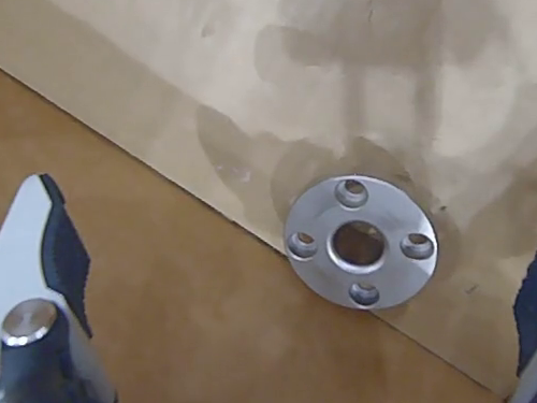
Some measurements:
[request] With x increasing rightward, is the step dx from the round metal flange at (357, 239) to the image centre positive?
[reply] No
[request] Sweeping your eyes across from the left edge, would the round metal flange be seen after or before the midpoint?
[reply] After
